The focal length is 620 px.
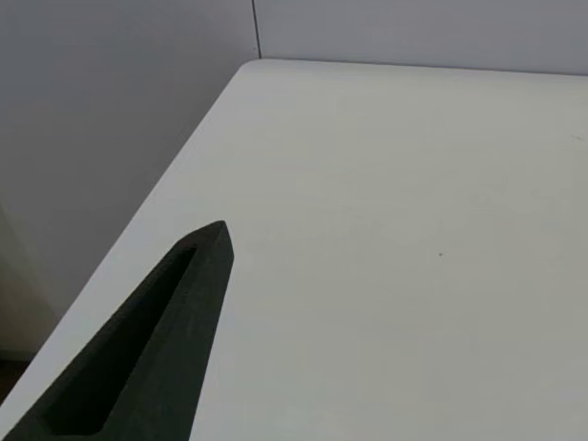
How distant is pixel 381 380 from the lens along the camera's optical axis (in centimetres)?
35.0

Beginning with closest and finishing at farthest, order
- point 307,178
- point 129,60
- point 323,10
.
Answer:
1. point 307,178
2. point 323,10
3. point 129,60

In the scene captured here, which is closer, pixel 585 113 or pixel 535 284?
pixel 535 284

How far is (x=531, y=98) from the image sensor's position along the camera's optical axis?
616 mm

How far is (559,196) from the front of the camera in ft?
1.569

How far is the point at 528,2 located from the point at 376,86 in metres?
0.182

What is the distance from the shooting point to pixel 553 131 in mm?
564

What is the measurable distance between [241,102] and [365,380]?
1.178 ft

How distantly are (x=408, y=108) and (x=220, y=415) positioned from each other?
14.84 inches

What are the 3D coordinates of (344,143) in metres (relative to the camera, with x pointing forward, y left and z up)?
(0.560, -0.047, 0.068)

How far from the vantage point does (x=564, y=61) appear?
2.142ft

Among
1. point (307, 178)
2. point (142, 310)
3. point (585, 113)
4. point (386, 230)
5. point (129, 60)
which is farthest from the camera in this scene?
point (129, 60)

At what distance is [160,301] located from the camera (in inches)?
3.96

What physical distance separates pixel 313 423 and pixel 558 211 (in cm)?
26.7

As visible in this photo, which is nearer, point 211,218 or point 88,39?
point 211,218

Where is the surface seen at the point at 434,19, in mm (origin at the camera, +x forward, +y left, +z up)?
(658, -151, 215)

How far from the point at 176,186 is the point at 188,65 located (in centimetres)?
27.9

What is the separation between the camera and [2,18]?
0.775m

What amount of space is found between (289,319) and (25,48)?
1.826 feet

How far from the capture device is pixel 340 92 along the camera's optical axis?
0.641 metres

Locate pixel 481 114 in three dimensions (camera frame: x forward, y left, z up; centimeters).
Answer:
(59.4, -18.5, 10.6)

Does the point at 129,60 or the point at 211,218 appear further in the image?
the point at 129,60

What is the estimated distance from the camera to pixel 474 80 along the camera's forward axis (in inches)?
25.73
